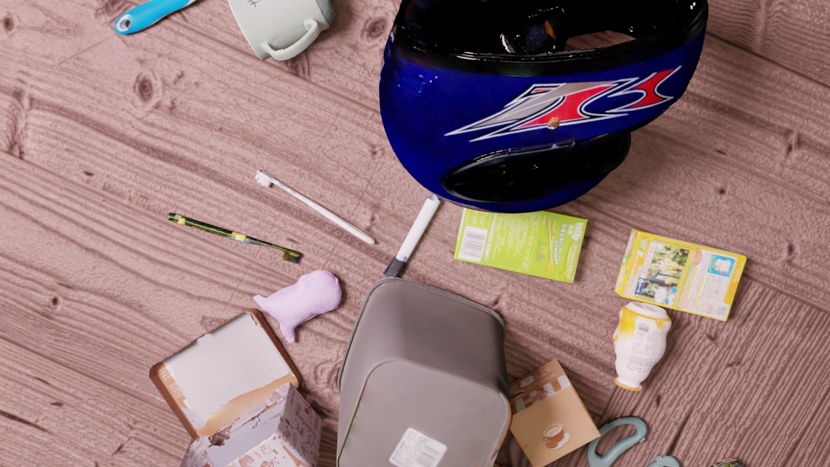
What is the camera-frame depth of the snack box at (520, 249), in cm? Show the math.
Edges: (459, 227), (580, 251)
Real size parallel to the image plane ~ 15.9 cm
Apparent size = sqrt((580 - 459)**2 + (251 - 227)**2) = 123 px
Focal length ~ 600 px
Distance from the camera = focal length * real size / apparent size = 600 * 15.9 / 123 = 77.6 cm
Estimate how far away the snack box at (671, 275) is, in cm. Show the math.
Edges: (622, 261), (737, 289)
Real size parallel to the image plane ~ 15.0 cm
Apparent size = sqrt((737 - 622)**2 + (289 - 261)**2) = 118 px
Distance from the camera = focal length * real size / apparent size = 600 * 15.0 / 118 = 76.3 cm
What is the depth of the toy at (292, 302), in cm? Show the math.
Edges: (275, 319), (331, 273)
Real size parallel to the image plane ~ 9.6 cm
Apparent size = sqrt((331 - 275)**2 + (319 - 273)**2) = 72 px
Distance from the camera = focal length * real size / apparent size = 600 * 9.6 / 72 = 80.0 cm
